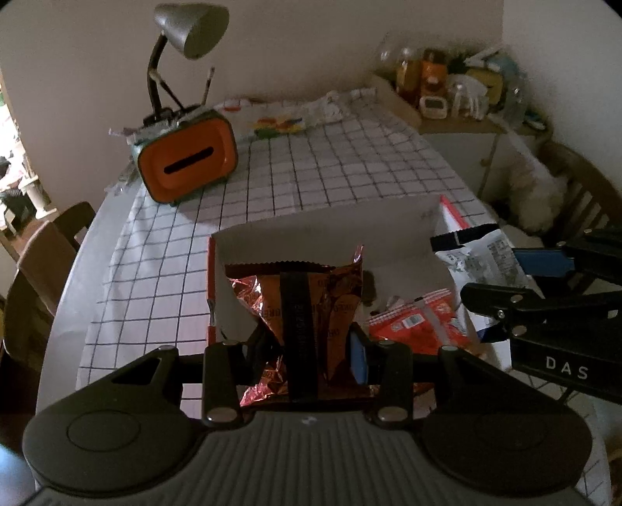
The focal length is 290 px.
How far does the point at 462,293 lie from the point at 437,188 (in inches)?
15.98

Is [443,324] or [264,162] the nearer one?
[443,324]

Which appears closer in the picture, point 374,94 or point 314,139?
point 314,139

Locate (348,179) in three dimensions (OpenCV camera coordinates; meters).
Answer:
(0.076, -0.150, 0.532)

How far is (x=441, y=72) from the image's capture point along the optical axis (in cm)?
61.2

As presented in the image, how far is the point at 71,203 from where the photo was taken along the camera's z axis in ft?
2.83

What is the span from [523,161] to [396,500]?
929mm

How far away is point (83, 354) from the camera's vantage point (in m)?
0.31

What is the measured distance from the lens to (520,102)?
24.19 inches

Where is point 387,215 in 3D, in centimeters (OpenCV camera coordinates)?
(9.3, -5.1, 32.9)

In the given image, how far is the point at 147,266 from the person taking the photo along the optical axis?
1.375 ft

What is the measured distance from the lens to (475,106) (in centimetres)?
62.2

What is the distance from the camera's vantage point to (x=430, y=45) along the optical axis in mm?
732

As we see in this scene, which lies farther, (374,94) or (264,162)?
(374,94)

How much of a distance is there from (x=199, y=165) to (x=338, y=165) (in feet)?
0.89

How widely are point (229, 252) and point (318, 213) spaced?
10.7 centimetres

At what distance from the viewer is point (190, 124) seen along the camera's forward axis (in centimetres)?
43.6

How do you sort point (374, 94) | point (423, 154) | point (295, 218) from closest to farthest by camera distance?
1. point (295, 218)
2. point (423, 154)
3. point (374, 94)

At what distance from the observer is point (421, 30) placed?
68.9 cm

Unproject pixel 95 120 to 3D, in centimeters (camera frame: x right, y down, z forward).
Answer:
(-70.3, -45.5, 68.9)

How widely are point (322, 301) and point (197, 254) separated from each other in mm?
338

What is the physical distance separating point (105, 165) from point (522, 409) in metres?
1.15

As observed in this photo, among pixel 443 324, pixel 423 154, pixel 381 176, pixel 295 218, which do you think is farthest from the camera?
pixel 423 154
